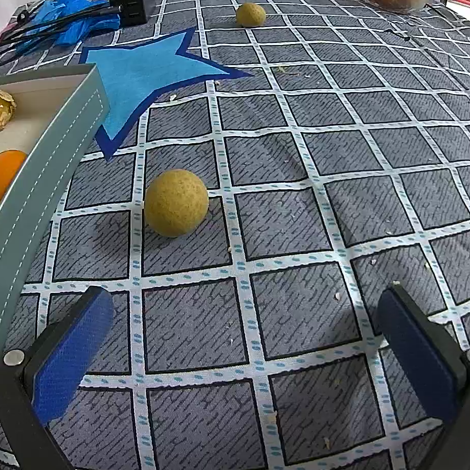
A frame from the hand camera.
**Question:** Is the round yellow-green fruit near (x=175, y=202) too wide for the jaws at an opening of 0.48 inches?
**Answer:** Yes

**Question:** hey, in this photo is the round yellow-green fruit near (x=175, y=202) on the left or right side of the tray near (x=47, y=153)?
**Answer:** Right

